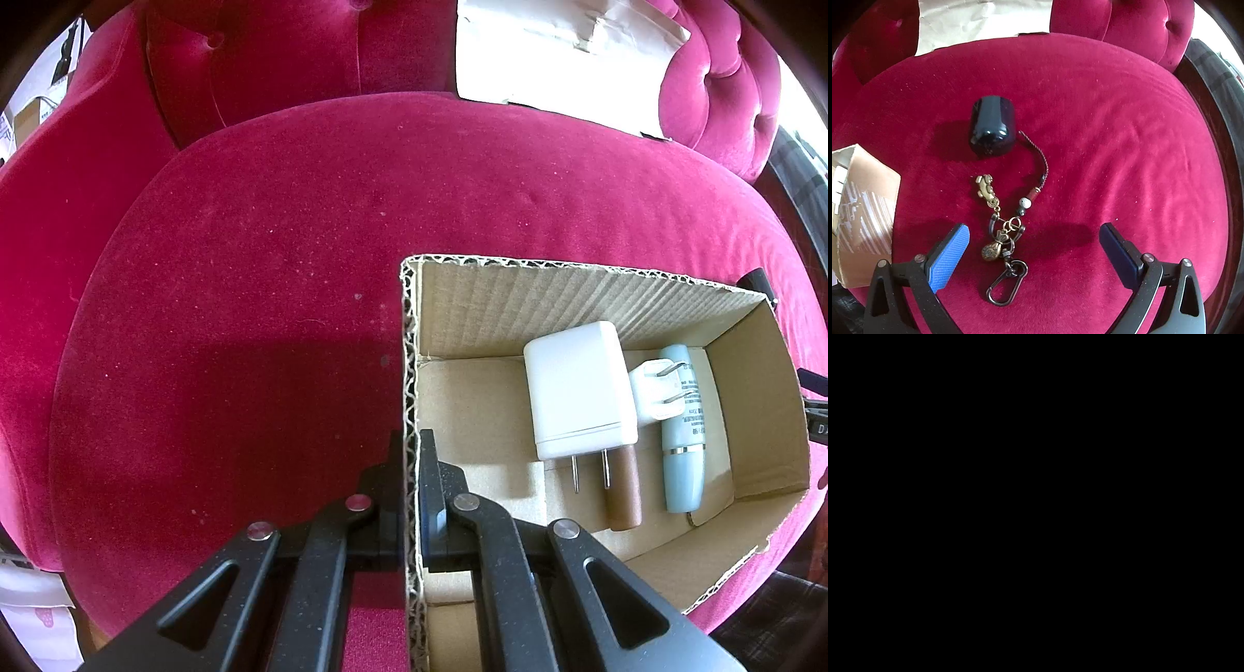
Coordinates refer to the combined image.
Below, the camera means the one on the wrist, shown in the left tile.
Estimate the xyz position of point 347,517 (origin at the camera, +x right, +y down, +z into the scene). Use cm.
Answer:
(-1.6, 4.0, 7.2)

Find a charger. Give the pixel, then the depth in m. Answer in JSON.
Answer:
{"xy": [577, 388], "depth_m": 0.109}

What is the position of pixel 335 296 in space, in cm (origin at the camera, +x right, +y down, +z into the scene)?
(-3.9, -3.1, 15.9)

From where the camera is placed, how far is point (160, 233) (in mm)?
189

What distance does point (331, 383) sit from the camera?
0.465ft

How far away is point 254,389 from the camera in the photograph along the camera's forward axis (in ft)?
0.461

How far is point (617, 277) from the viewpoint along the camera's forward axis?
3.49 inches

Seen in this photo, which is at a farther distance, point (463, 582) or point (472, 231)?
point (472, 231)

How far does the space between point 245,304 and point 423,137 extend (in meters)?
0.191

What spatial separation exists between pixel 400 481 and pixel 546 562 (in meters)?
0.045

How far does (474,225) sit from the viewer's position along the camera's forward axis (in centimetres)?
17.7

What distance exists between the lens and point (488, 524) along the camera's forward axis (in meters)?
0.068

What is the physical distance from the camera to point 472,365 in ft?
0.463

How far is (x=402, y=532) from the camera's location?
0.068m

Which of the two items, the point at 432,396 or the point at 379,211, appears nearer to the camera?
the point at 432,396

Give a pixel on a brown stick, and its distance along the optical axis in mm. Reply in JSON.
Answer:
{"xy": [624, 491], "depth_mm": 106}

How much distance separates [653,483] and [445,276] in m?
0.145

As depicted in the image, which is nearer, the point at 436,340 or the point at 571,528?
the point at 571,528

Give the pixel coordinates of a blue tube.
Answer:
(683,445)

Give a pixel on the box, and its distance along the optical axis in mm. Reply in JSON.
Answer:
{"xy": [517, 295], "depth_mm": 99}
